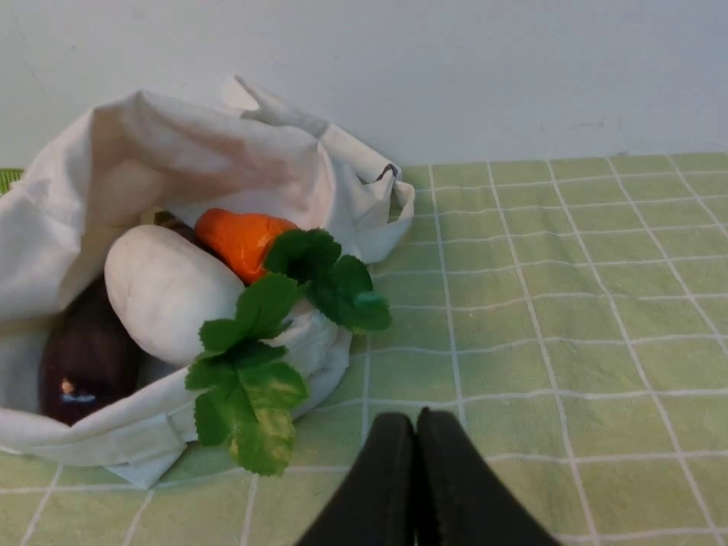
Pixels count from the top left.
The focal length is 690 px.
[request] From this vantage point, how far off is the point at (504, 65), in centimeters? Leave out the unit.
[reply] 52.1
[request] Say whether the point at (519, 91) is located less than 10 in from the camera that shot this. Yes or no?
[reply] No
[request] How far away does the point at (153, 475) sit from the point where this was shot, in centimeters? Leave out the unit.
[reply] 28.9
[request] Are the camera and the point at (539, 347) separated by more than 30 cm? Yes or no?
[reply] Yes
